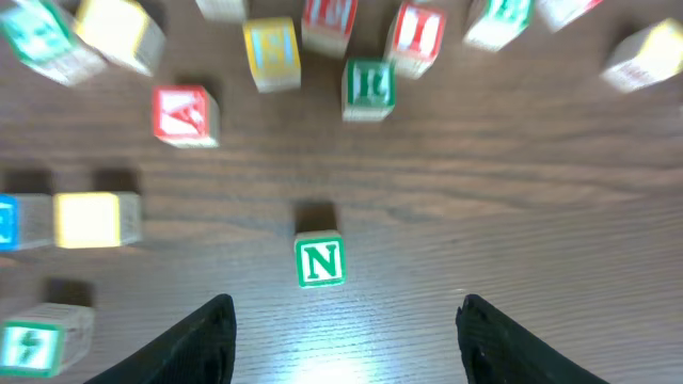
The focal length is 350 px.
Q: Quick check: width of the green block at (318, 245)?
A: 28 mm
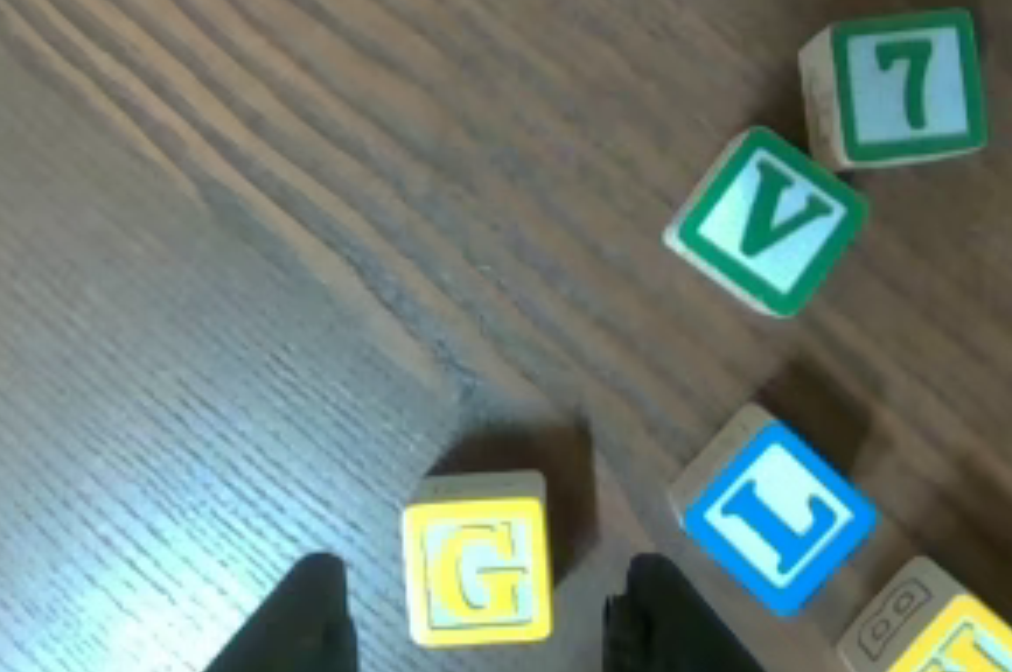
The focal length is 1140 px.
Q: Quick check: width of the yellow-faced cube at (474, 526)?
A: 30 mm
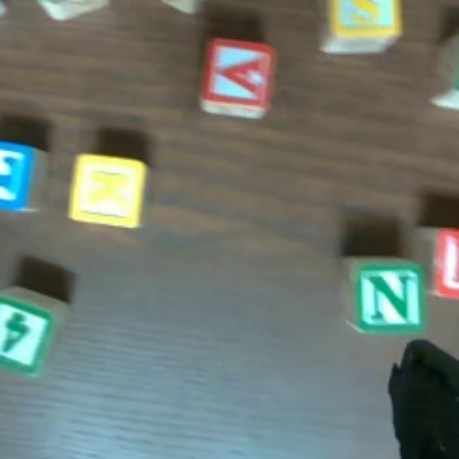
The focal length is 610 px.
Q: Quick check: width of the yellow block at (110, 177)?
A: 31 mm
